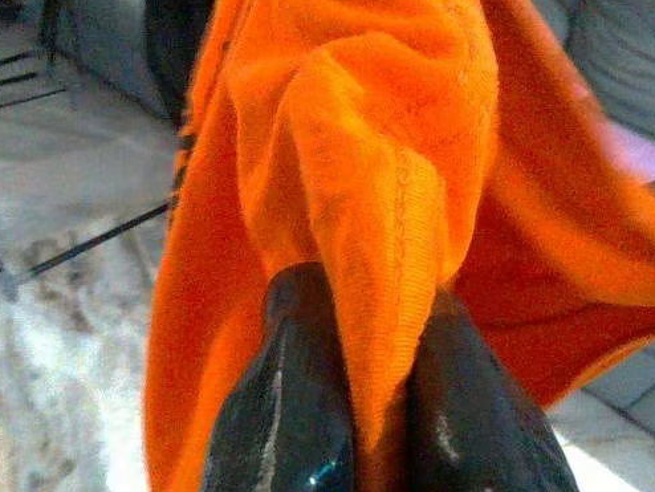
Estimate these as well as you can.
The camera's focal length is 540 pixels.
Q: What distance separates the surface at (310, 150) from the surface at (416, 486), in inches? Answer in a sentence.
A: The surface at (310, 150) and the surface at (416, 486) are 1.7 inches apart.
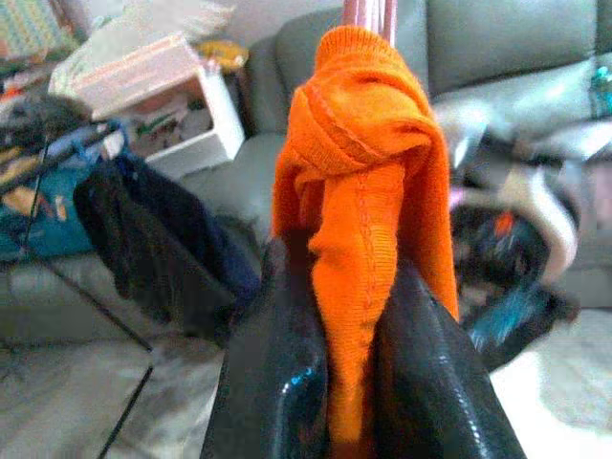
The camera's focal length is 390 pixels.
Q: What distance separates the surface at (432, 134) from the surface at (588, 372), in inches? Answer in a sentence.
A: The surface at (432, 134) and the surface at (588, 372) are 47.5 inches apart.
